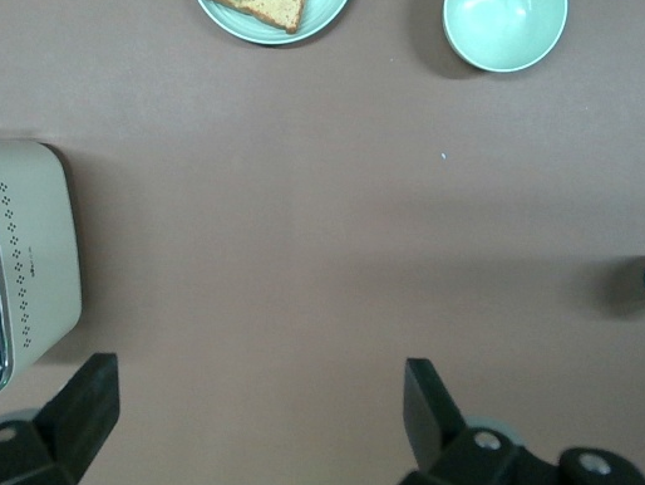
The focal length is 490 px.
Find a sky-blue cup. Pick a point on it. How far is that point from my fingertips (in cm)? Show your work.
Where the fingertips would meet: pixel (262, 384), depth ≈ 16.4 cm
Sky-blue cup: pixel (505, 11), depth ≈ 56.5 cm
Forward = object depth - fingertip depth = 56.5 - 16.4 = 40.1 cm
Right of the fingertips ≈ 25.9 cm
Down from the fingertips ≈ -28.2 cm
Distance = √(forward² + right² + down²) = √(40.1² + 25.9² + (-28.2)²) = 55.4 cm
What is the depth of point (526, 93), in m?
0.589
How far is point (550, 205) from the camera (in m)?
0.606
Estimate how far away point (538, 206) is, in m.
0.607
